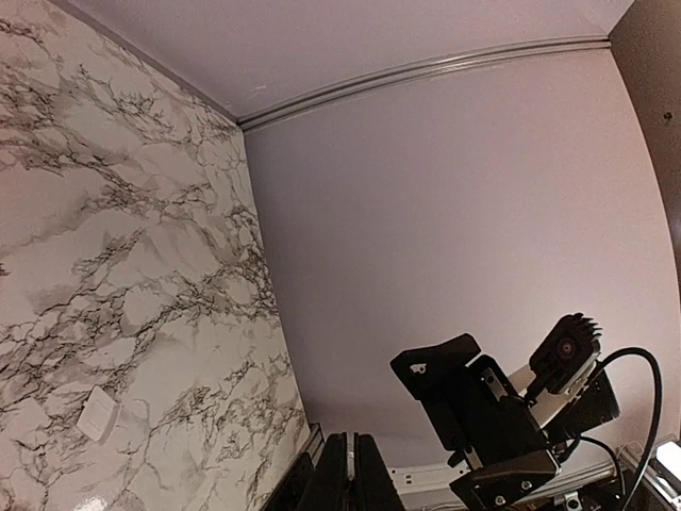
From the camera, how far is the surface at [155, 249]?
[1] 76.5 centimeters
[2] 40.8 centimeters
2
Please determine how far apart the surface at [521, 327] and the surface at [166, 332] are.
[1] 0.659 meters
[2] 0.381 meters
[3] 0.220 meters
1
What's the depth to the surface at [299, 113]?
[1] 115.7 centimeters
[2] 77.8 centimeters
2
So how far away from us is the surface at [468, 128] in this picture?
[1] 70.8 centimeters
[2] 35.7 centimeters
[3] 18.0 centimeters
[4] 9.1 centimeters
1
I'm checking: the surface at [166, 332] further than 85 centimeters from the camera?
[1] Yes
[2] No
2
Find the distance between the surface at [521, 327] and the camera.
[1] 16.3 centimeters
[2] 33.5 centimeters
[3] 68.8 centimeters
3
